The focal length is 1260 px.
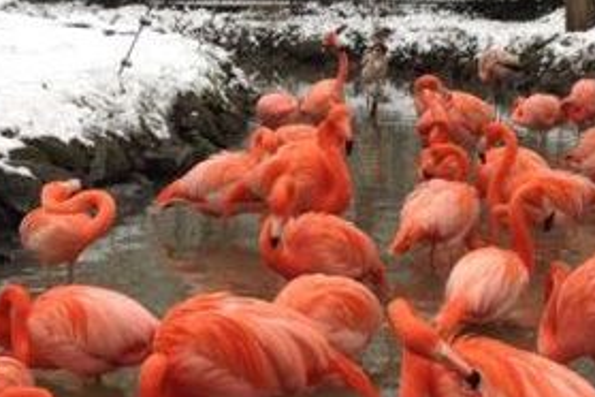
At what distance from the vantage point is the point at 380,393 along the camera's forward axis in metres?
5.13

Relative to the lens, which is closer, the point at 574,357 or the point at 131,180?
the point at 574,357

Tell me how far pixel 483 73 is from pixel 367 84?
56.9 inches

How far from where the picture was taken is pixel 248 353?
399 centimetres

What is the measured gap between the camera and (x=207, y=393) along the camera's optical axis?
404 cm

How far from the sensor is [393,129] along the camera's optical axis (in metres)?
14.0

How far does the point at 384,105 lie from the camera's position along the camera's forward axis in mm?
16428

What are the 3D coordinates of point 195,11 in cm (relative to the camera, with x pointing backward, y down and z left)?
(-2529, -370, 204)

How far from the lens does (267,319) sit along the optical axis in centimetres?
413

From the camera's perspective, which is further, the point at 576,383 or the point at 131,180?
the point at 131,180

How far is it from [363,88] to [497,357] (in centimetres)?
1416

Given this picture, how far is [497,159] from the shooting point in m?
7.58

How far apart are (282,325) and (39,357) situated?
1.14 m

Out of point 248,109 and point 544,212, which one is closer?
point 544,212

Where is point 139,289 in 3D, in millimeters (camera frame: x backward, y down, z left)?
(-6901, 498, 866)

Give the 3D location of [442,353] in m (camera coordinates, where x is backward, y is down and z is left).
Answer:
(-3.36, 0.41, -0.39)

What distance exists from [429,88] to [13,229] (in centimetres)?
463

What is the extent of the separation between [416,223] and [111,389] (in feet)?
7.10

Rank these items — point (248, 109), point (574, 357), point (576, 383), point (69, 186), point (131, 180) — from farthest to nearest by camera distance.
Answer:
point (248, 109), point (131, 180), point (69, 186), point (574, 357), point (576, 383)

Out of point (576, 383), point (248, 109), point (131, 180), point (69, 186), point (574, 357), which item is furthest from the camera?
point (248, 109)

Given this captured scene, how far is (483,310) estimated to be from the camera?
547 cm

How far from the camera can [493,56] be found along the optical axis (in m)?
15.6

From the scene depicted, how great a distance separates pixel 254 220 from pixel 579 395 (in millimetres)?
5742
